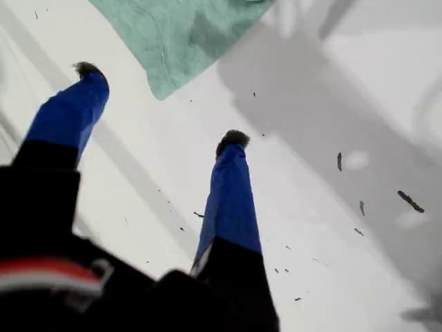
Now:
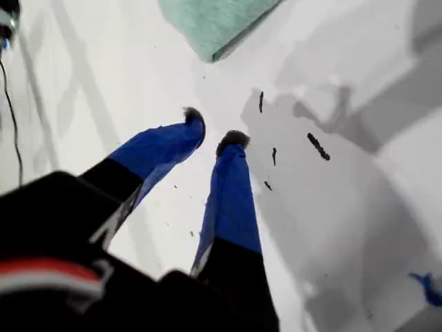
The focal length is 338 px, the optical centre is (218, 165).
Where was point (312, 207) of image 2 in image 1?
[411, 233]
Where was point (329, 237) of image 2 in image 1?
[431, 254]
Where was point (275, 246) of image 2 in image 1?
[376, 265]
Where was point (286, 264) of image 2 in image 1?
[389, 277]
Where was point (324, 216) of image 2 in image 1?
[424, 239]
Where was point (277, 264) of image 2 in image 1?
[381, 277]
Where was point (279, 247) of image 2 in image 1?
[381, 265]
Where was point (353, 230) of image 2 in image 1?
out of view
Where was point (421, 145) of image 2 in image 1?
out of view
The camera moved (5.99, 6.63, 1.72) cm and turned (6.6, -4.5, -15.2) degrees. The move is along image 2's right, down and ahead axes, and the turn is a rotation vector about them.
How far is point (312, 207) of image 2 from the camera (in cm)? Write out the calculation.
In image 1: (411, 233)
Lens distortion: small
Corrected for the turn = (411, 233) rotated by (-6.6, 4.5, 15.2) degrees = (424, 336)
Disparity in y = 336 - 207 = 129 px
Pixels from centre = 336 - 165 = 171 px
Depth = (focal length * move down - pixels from centre * move ahead) / disparity = (338 * 6.63 - 171 * 1.72) / 129 = (2240.94 - 294.12) / 129 = 1946.82 / 129 = 15.1 cm
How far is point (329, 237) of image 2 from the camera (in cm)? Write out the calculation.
In image 1: (431, 254)
Lens distortion: small
Corrected for the turn = (431, 254) rotated by (-6.6, 4.5, 15.2) degrees = (442, 366)
Disparity in y = 366 - 237 = 129 px
Pixels from centre = 366 - 165 = 201 px
Depth = (focal length * move down - pixels from centre * move ahead) / disparity = (338 * 6.63 - 201 * 1.72) / 129 = (2240.94 - 345.72) / 129 = 1895.22 / 129 = 14.7 cm
